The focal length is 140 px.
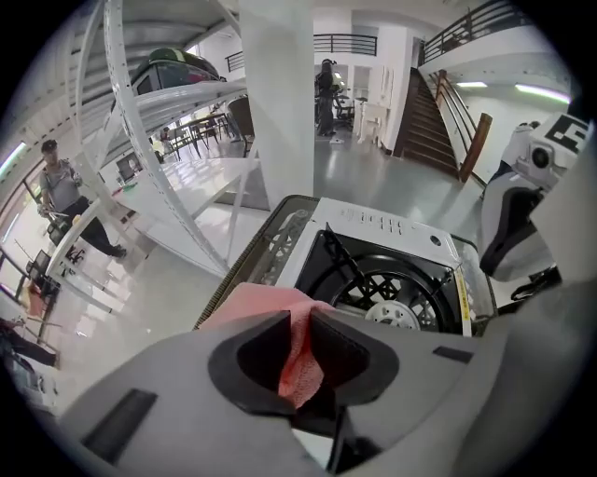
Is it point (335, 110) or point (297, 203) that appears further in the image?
point (335, 110)

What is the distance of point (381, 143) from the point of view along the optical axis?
79.33 inches

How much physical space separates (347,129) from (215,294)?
418.3cm

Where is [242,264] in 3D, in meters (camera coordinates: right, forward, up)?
(-0.112, 0.262, -0.049)

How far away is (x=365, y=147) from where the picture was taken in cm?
207.0

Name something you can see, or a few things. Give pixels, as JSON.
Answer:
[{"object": "pink cloth", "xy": [300, 359]}]

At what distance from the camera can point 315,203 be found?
0.381 meters

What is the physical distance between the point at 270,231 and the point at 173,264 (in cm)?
127.1

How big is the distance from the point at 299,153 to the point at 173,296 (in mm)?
1302

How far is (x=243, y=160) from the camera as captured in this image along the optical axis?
2.479ft

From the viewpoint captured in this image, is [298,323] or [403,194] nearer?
[298,323]

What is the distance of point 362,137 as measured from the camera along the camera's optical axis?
230.3 centimetres

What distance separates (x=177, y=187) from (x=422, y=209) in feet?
6.246

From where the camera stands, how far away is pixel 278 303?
115mm

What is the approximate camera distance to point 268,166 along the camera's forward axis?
0.630m

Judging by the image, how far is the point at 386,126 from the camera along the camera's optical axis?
177.5 cm

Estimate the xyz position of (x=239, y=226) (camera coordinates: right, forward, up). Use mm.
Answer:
(-465, 1043, 97)

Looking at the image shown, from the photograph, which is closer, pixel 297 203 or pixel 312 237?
pixel 312 237
